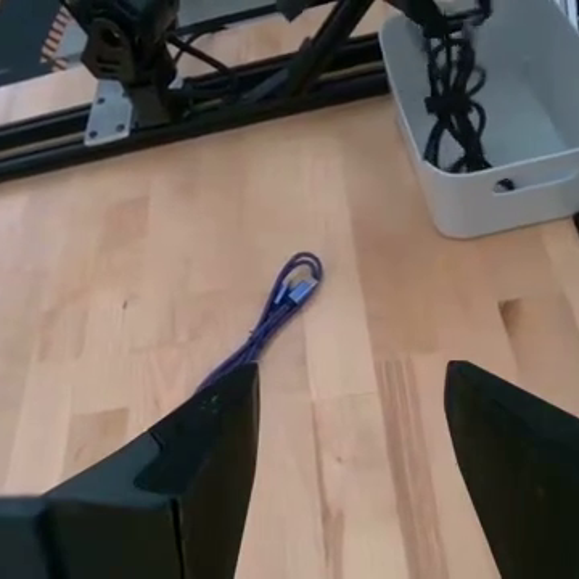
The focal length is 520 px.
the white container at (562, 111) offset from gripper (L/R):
right 195mm
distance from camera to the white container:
418mm
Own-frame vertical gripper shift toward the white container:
up
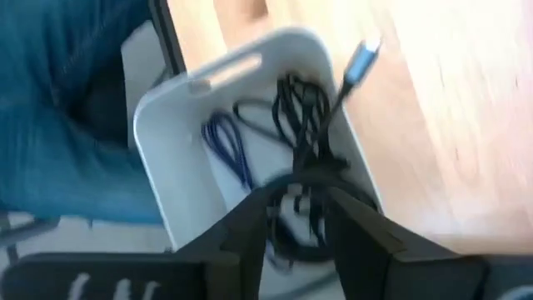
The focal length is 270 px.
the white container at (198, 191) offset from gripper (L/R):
left 68mm
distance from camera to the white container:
222mm
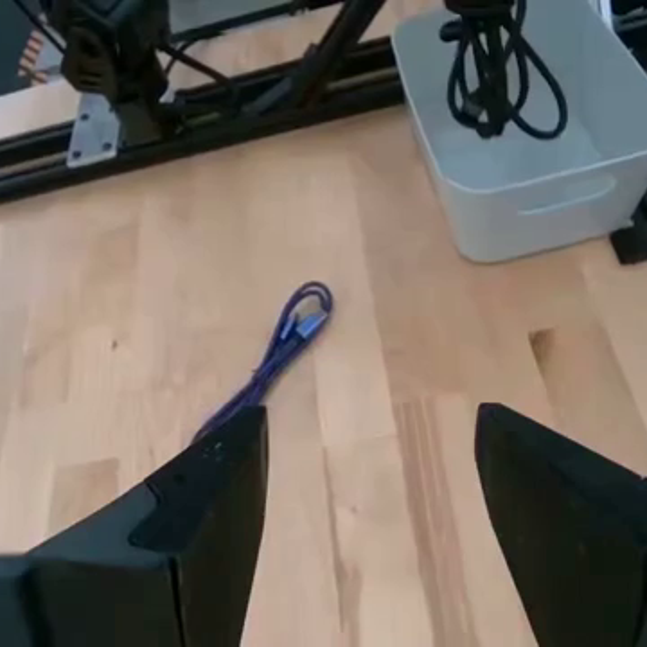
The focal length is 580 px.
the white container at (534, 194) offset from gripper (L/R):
right 116mm
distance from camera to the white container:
347mm
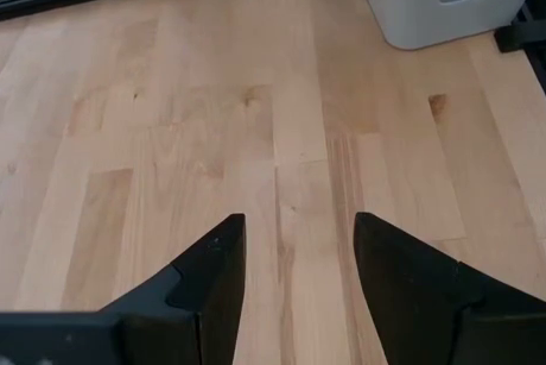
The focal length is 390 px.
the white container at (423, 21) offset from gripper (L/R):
right 130mm
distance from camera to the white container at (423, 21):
339mm
